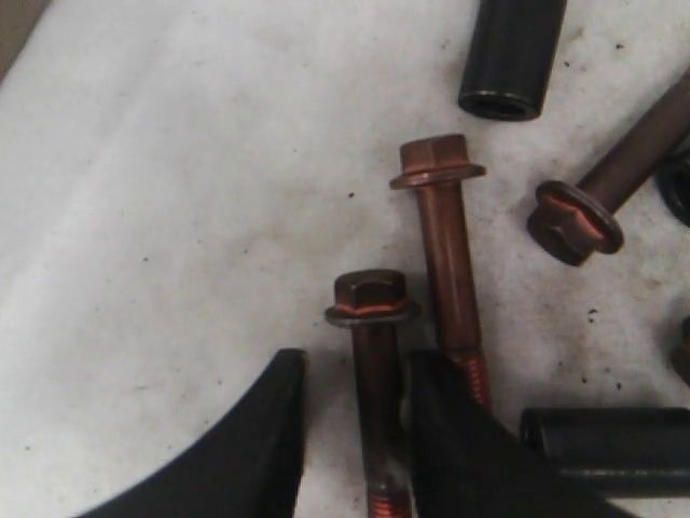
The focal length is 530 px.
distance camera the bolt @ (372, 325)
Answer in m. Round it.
About 0.11 m
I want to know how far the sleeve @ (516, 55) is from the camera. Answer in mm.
About 106 mm
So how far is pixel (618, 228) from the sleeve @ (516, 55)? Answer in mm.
About 39 mm
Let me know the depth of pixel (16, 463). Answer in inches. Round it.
About 5 in
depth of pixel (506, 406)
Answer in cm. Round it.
About 12 cm
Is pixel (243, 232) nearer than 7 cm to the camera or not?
No
